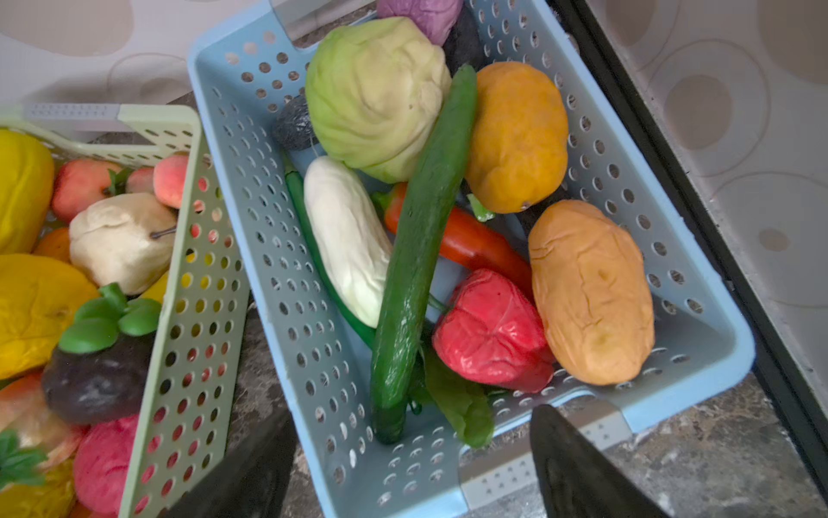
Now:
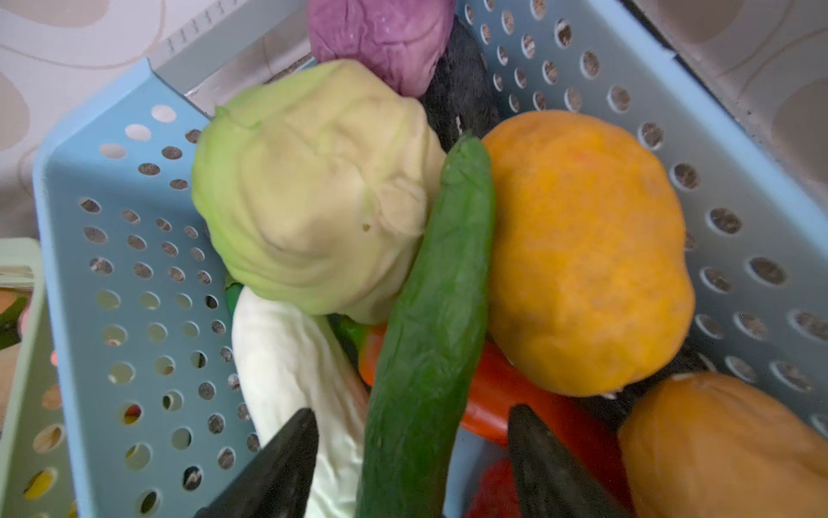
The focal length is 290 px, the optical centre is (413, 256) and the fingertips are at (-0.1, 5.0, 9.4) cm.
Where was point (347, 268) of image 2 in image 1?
[398, 129]
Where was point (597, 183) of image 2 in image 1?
[525, 92]
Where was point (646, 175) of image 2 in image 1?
[549, 93]
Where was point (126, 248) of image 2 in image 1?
[235, 126]
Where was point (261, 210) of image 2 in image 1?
[363, 85]
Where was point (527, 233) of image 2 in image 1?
[490, 115]
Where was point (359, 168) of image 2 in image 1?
[411, 73]
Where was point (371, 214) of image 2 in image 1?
[415, 97]
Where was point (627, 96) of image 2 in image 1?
[550, 58]
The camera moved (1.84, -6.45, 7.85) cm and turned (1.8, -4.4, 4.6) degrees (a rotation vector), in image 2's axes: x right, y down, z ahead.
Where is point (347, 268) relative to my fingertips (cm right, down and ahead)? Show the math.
Same point in image 1: (398, 129)
Lens distortion: small, but non-square pixels can throw off triangulation
Depth by eye ≈ 8.3 cm
Right of the camera = (x − centre x) × depth / focal length = (347 − 413) × 8.3 / 290 = -1.9 cm
Down from the camera = (y − centre y) × depth / focal length = (268 − 256) × 8.3 / 290 = 0.3 cm
From the fingertips = (right, down, depth) − fingertips = (-1.9, 0.3, 8.3) − (-0.1, 5.0, 9.4) = (-1.8, -4.7, -1.1) cm
If I closed now, would that point be between the fingertips? no
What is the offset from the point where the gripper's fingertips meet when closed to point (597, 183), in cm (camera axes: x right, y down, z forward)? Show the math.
Same point in image 1: (525, 92)
Lens distortion: small, but non-square pixels can throw off triangulation
Depth by eye ≈ 7.5 cm
Right of the camera = (x − centre x) × depth / focal length = (597 − 413) × 7.5 / 290 = 4.8 cm
Down from the camera = (y − centre y) × depth / focal length = (183 − 256) × 7.5 / 290 = -1.9 cm
From the fingertips = (right, down, depth) − fingertips = (4.8, -1.9, 7.5) − (-0.1, 5.0, 9.4) = (4.9, -6.9, -1.9) cm
If I closed now, would that point be between the fingertips? no
